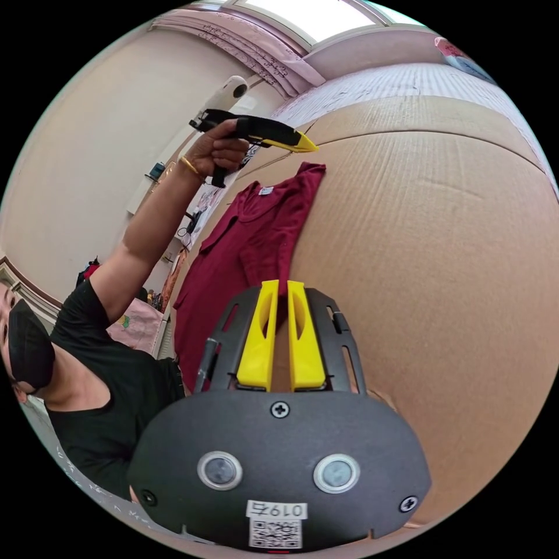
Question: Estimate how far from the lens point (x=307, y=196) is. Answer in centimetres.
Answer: Maybe 31.6 cm.

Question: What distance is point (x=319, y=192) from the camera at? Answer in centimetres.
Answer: 32.1 cm from the camera.

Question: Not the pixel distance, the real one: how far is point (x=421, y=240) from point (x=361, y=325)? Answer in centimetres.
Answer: I get 13.5 cm.

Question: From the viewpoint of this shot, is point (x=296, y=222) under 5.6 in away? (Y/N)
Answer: N.

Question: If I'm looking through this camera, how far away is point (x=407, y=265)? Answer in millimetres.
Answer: It's roughly 162 mm from the lens.

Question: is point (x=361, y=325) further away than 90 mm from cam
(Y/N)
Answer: Y.

